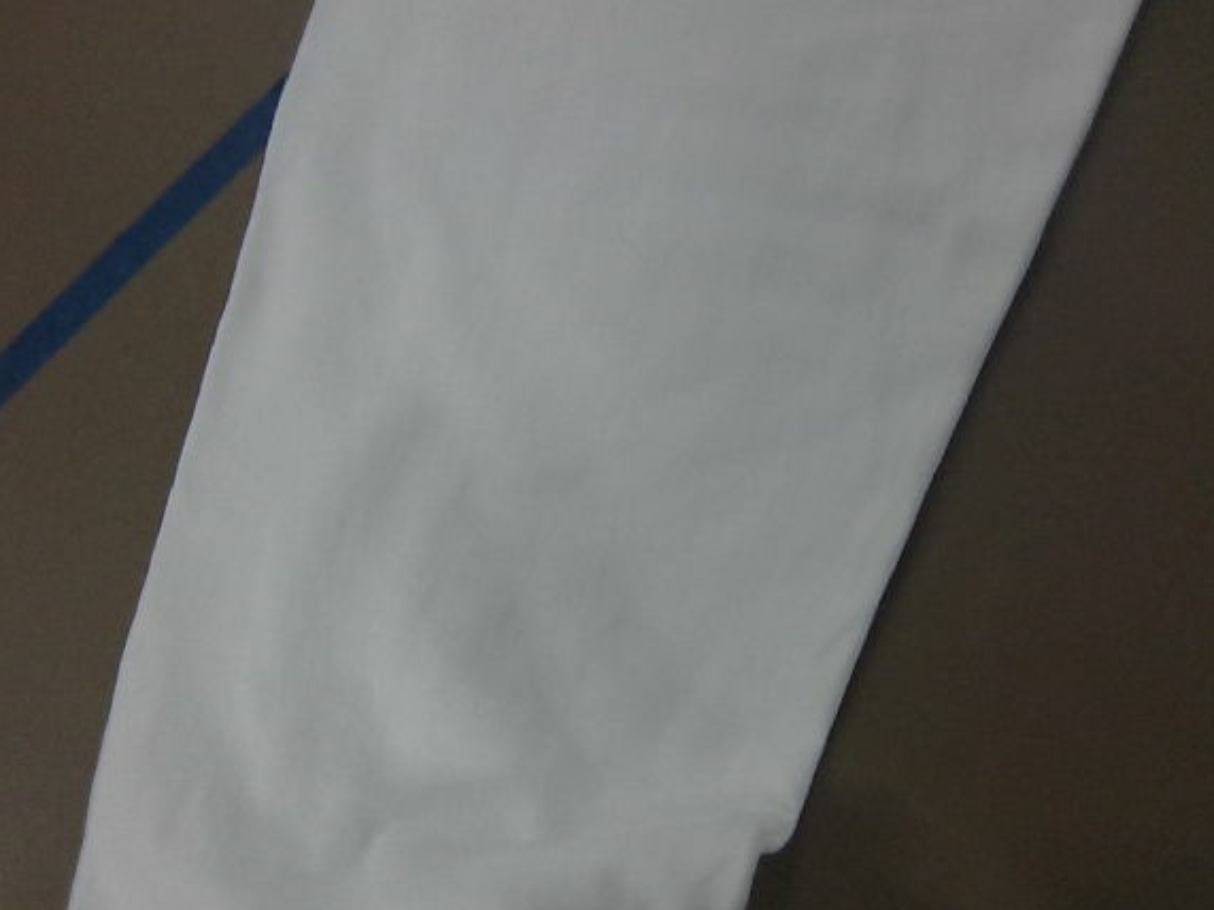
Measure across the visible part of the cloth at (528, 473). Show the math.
Actual size: about 14.8 cm
Endpoints: (204, 380), (887, 576)
Apparent size = sqrt((887 - 204)^2 + (576 - 380)^2) = 711 px
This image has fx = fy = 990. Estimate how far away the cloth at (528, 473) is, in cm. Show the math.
Distance = focal length * actual size / apparent size = 990 * 14.8 / 711 = 20.6 cm
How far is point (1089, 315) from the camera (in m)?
0.201
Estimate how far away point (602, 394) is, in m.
0.205
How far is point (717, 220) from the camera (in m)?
0.211
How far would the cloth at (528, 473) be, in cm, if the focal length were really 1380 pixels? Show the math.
Distance = focal length * actual size / apparent size = 1380 * 14.8 / 711 = 28.7 cm
